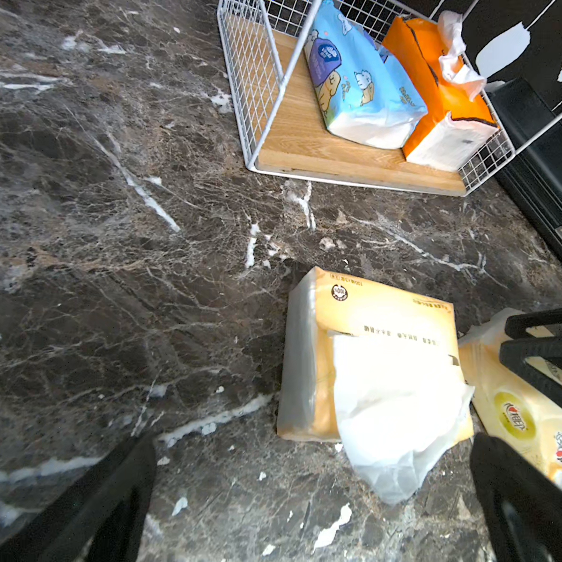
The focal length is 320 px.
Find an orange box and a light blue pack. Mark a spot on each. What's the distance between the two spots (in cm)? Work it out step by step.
Orange box: pixel (456, 127), depth ≈ 33.7 cm
Light blue pack: pixel (372, 104), depth ≈ 31.2 cm
Offset in the image plane ≈ 9.5 cm
Depth offset = 33.7 − 31.2 = 2.5 cm
Total distance = √(offset in the image plane² + depth offset²) = √(9.5² + 2.5²) = 9.8 cm
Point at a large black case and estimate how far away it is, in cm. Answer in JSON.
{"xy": [553, 180], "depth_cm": 44.8}
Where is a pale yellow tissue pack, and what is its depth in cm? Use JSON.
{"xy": [521, 416], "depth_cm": 25.2}
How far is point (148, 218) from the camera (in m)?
0.220
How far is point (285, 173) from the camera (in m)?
0.284
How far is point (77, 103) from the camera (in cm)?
22.9
